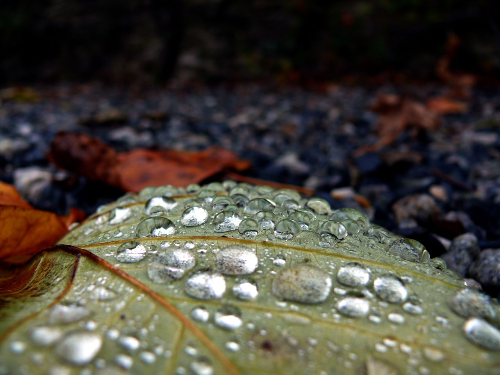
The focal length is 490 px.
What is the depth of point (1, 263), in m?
0.088
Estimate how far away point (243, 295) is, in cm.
7.2
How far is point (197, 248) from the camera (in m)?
0.080
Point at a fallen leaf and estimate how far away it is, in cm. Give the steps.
Location: (139, 163)
Edge pixels: (47, 156), (247, 168)
Apparent size = sqrt((247 - 47)^2 + (168 - 156)^2) = 200 px
Real size: about 5.5 cm
Distance from the camera = focal length * real size / apparent size = 490 * 5.5 / 200 = 13.5 cm
